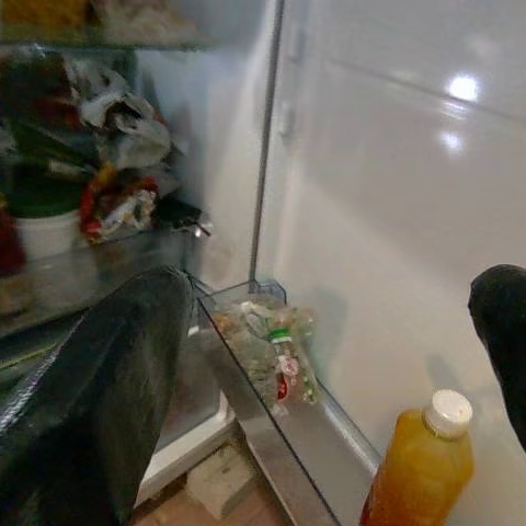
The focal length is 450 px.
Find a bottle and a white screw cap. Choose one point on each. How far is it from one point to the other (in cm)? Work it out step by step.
Bottle: pixel (425, 470), depth ≈ 32.2 cm
White screw cap: pixel (449, 411), depth ≈ 31.5 cm
Difference in the image plane ≈ 4.8 cm
Depth difference = 32.2 - 31.5 = 0.7 cm
Straight-line distance = √(difference in the image plane² + depth difference²) = √(4.8² + 0.7²) = 4.9 cm
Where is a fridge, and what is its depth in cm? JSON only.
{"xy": [384, 150], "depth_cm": 39.2}
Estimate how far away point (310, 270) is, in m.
0.517
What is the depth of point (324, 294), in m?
0.502
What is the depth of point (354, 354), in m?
0.476
